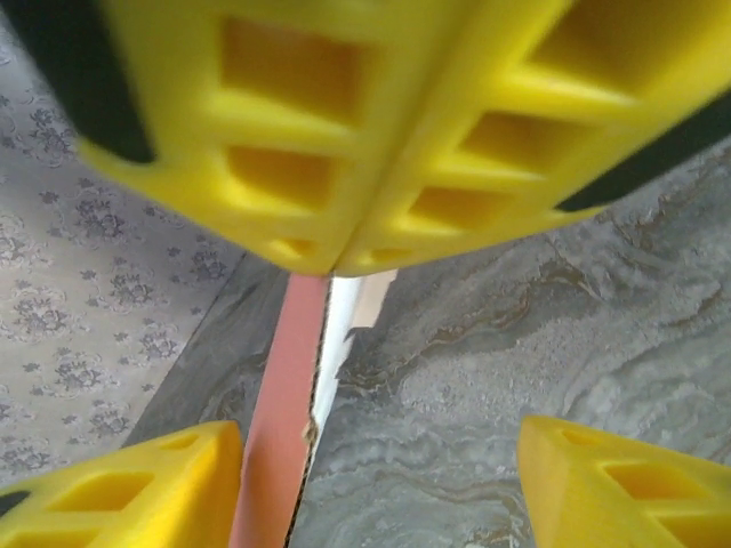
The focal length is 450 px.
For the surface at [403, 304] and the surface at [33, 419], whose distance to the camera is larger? the surface at [33, 419]
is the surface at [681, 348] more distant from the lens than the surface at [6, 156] no
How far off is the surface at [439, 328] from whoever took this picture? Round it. 36 cm
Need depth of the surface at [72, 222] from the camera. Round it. 43 cm
